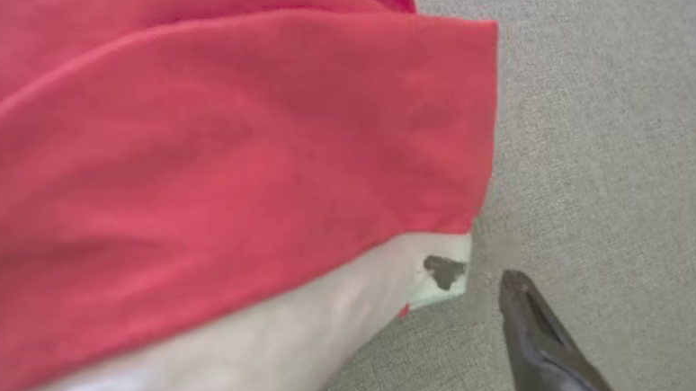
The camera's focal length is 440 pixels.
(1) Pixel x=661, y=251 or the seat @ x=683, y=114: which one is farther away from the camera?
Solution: The seat @ x=683, y=114
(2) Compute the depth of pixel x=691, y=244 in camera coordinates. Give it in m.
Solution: 0.258 meters
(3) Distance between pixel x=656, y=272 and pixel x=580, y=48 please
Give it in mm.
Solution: 154 millimeters
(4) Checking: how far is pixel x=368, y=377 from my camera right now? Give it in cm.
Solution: 19.5 centimeters
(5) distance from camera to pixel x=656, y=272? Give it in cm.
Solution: 24.6 centimeters
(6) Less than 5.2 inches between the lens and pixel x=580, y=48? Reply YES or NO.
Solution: NO
